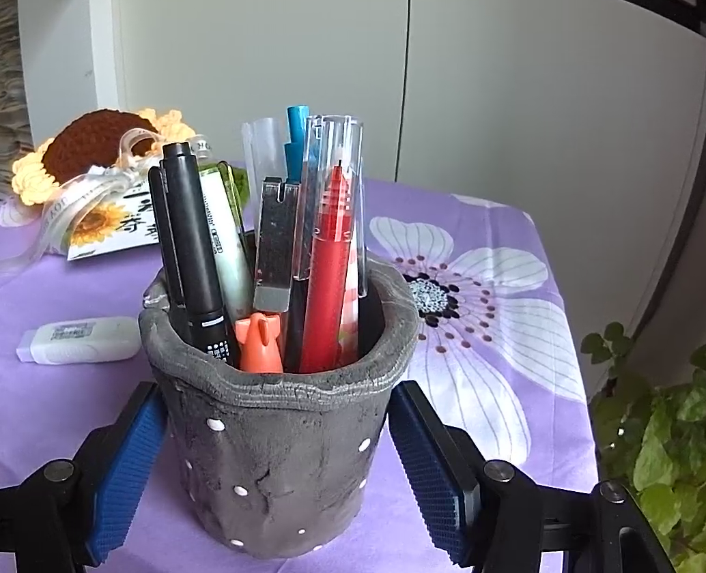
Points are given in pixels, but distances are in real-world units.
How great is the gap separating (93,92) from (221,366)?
2.548 ft

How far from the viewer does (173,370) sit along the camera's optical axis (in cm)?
8.0

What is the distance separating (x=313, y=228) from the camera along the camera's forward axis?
0.338ft

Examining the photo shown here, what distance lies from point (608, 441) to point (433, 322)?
346 millimetres

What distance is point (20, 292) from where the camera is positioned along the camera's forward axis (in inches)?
9.25

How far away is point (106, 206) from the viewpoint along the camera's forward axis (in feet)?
0.94

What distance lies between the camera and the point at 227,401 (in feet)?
0.26

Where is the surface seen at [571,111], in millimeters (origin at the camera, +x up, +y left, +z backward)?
(260, -348, -547)

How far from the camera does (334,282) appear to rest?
4.09 inches

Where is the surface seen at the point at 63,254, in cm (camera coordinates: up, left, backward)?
(2.5, 22.3, -27.0)

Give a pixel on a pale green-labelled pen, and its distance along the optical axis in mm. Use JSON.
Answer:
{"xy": [229, 247], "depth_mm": 110}

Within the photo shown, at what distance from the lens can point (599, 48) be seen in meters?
0.48

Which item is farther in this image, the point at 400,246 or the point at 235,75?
the point at 235,75

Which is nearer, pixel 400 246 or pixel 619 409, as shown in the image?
pixel 400 246

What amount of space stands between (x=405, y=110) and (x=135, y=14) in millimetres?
513

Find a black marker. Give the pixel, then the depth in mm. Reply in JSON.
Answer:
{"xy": [194, 247], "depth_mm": 99}

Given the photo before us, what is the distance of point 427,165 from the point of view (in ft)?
2.12

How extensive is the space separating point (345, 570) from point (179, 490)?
7.5 cm

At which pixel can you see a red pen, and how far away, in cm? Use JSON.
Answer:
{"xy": [331, 268], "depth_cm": 10.3}

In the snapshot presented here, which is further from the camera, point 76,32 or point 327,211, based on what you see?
point 76,32
